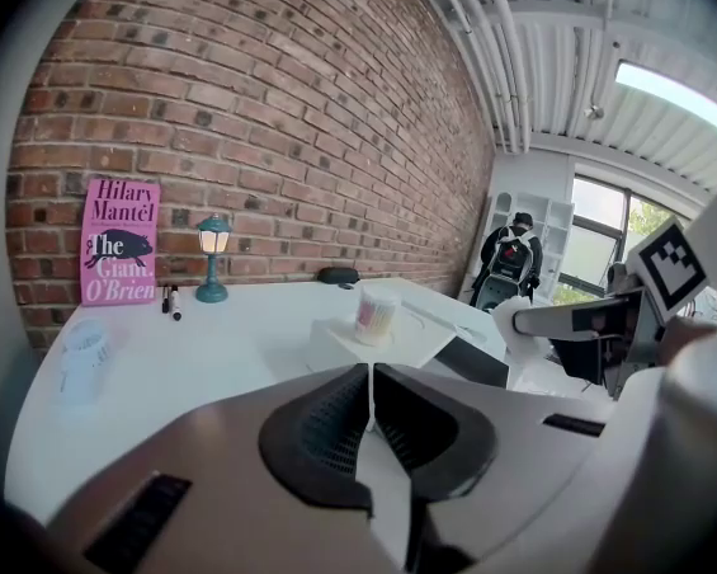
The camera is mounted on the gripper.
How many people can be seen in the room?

One

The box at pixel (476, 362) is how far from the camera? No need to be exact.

About 12in.

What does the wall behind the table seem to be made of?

Reddish brick

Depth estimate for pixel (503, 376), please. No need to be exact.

Roughly 11in from the viewpoint.

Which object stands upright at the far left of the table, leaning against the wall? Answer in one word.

Book

